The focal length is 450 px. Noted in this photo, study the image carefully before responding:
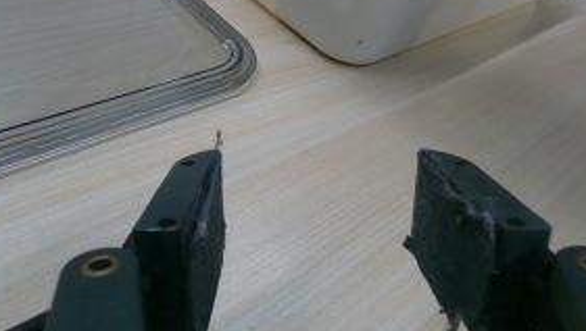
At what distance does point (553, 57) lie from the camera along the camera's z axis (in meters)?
0.33

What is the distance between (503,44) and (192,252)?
31.5 centimetres

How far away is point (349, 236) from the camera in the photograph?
17.2 cm

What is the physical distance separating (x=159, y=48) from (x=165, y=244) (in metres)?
0.17

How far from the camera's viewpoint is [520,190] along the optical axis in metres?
0.22

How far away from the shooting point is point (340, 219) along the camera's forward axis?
17.6 centimetres

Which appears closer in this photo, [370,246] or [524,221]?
[524,221]

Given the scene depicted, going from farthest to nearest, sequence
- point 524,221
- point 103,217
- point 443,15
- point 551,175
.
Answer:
point 443,15 > point 551,175 > point 103,217 > point 524,221

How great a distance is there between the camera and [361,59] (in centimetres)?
24.7

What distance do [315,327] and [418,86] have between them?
0.527 ft

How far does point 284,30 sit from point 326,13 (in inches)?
1.35

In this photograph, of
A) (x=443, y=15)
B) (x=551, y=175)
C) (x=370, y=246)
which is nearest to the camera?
(x=370, y=246)

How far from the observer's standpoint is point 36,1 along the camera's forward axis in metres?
0.22

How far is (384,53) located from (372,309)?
0.15 metres

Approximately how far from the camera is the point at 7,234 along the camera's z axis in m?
0.14

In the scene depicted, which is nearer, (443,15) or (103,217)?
(103,217)

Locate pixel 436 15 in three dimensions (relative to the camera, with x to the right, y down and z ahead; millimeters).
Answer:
(83, -87, 262)

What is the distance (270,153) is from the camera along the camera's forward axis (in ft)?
0.63

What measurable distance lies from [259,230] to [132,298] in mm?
102

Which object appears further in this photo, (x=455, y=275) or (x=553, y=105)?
(x=553, y=105)

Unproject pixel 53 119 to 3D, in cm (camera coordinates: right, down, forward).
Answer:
(-9.3, -1.8, 17.2)

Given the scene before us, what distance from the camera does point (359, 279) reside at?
0.525 feet

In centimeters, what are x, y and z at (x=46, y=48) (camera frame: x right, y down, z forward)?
(-11.0, -5.2, 19.8)
